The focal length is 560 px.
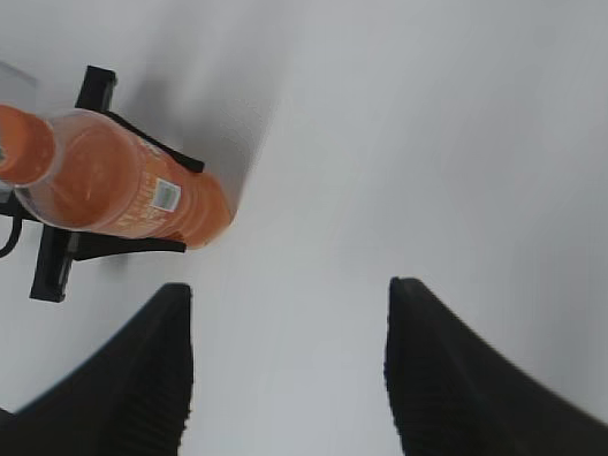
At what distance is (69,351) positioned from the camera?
1.532 ft

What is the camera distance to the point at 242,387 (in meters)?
0.442

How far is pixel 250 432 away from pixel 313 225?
165 mm

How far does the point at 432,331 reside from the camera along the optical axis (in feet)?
0.311

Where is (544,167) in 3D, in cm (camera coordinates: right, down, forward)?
(17.6, -4.4, 41.7)

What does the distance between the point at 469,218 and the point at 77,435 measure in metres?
0.386

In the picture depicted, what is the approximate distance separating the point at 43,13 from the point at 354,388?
1.374 feet

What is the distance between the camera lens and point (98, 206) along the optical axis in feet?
0.891

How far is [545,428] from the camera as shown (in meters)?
0.070

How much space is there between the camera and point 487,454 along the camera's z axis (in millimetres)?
67

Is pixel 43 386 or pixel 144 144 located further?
pixel 43 386

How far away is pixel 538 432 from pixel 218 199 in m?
0.383

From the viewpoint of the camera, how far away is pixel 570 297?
16.07 inches

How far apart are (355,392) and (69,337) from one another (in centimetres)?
23.6

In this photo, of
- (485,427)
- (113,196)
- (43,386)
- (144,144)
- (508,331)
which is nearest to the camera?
(485,427)

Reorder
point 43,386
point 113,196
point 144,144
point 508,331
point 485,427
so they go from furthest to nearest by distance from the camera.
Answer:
1. point 43,386
2. point 508,331
3. point 144,144
4. point 113,196
5. point 485,427

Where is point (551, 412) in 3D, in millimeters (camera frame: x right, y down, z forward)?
(31, 23, 74)

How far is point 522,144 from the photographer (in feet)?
1.382

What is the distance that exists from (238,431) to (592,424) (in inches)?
15.75

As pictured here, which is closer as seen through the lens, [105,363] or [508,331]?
[105,363]

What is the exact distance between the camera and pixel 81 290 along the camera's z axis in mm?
470

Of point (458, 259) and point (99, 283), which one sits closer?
point (458, 259)

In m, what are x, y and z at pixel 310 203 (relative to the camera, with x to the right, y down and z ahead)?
(0.005, -0.020, 0.445)
